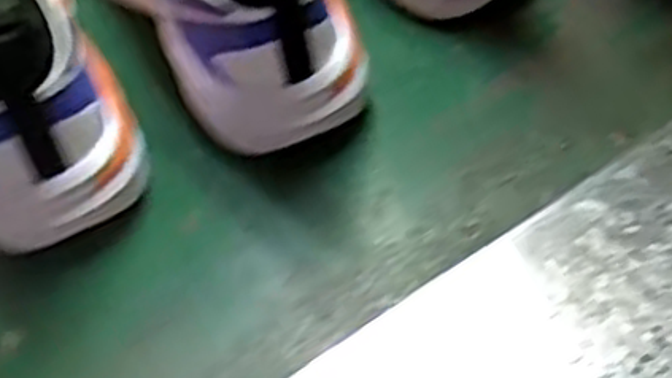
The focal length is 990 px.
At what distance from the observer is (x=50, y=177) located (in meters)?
0.428

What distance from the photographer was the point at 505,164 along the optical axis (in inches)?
18.34

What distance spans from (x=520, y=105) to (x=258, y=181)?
133mm

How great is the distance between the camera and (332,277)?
0.433m

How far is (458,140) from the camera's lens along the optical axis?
478 millimetres

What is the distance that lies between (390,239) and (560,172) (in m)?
0.086

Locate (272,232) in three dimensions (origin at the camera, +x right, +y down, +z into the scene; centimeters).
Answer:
(-2.8, 2.0, 45.2)

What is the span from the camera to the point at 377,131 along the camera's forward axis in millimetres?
483

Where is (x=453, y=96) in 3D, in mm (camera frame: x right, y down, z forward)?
(59, -46, 495)

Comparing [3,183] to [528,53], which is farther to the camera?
[528,53]

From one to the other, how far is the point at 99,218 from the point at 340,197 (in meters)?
0.108

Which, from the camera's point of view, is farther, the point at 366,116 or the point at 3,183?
the point at 366,116

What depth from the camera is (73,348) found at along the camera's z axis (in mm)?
425

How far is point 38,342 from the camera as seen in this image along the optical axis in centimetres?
42.8

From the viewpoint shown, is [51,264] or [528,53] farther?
[528,53]

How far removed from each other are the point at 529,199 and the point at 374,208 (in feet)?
0.234

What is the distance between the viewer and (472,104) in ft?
1.612

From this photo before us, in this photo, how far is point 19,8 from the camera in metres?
0.425

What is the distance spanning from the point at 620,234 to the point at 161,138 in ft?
0.735

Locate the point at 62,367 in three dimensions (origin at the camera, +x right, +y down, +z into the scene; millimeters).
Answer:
(-111, 74, 420)

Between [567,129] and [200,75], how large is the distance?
0.174 m
